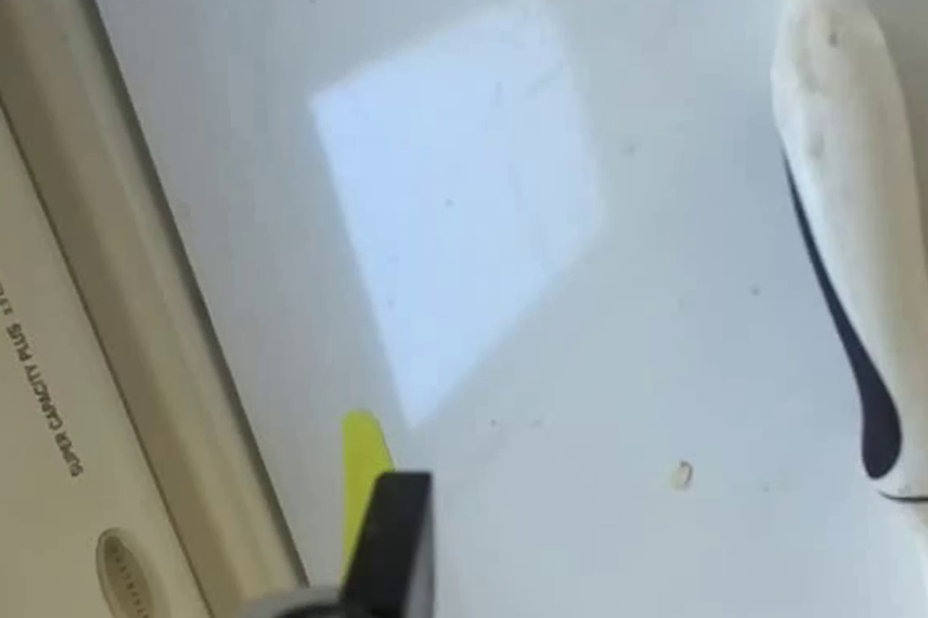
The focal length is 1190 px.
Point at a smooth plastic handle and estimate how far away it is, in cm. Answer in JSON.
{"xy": [844, 130], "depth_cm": 23.9}
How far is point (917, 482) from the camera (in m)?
0.27
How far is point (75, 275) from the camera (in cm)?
36.3
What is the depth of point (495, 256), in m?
0.32
